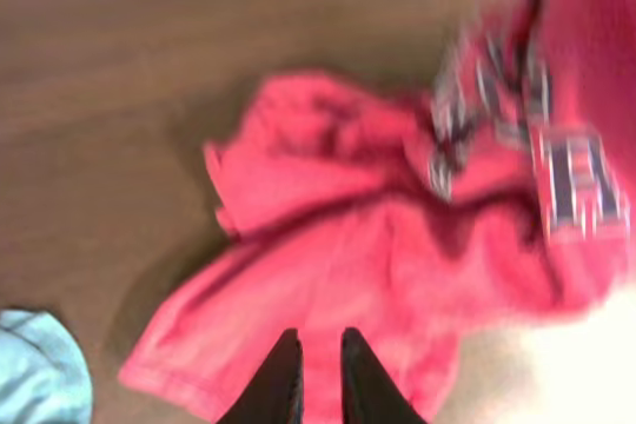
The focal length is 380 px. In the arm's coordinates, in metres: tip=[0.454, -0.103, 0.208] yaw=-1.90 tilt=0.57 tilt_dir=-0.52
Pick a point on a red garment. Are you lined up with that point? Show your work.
Red garment: at (392, 249)
Going straight down, the gripper lands at: (293, 285)
Offset right in the picture ≈ 0.067 m
Offset up in the picture ≈ 0.025 m
Picture right, in the arm's axes = (cos(yaw), sin(yaw)) = (cos(-1.90), sin(-1.90)) = (-0.323, -0.946)
Picture up, in the arm's axes = (-sin(yaw), cos(yaw)) = (0.946, -0.323)
Move = offset right * picture right + offset up * picture up = 0.067 * (-0.323, -0.946) + 0.025 * (0.946, -0.323) = (0.002, -0.071) m
Target = tip + move = (0.454, -0.103) + (0.002, -0.071) = (0.456, -0.174) m
Distance to move = sqrt(0.002^2 + (-0.071)^2) = 0.071 m
Lined up (within 0.02 m)? 0.071 >= 0.02, so no
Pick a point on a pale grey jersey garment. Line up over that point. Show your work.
Pale grey jersey garment: at (19, 381)
Going straight down, the gripper lands at: (293, 285)
Offset right in the picture ≈ -0.190 m
Offset up in the picture ≈ -0.070 m
Picture right, in the arm's axes = (cos(yaw), sin(yaw)) = (cos(-1.90), sin(-1.90)) = (-0.323, -0.946)
Picture up, in the arm's axes = (-sin(yaw), cos(yaw)) = (0.946, -0.323)
Move = offset right * picture right + offset up * picture up = -0.190 * (-0.323, -0.946) + (-0.070) * (0.946, -0.323) = (-0.005, 0.202) m
Target = tip + move = (0.454, -0.103) + (-0.005, 0.202) = (0.449, 0.099) m
Distance to move = sqrt((-0.005)^2 + 0.202^2) = 0.202 m
Lined up before the move (within 0.02 m)? 0.202 >= 0.02, so no
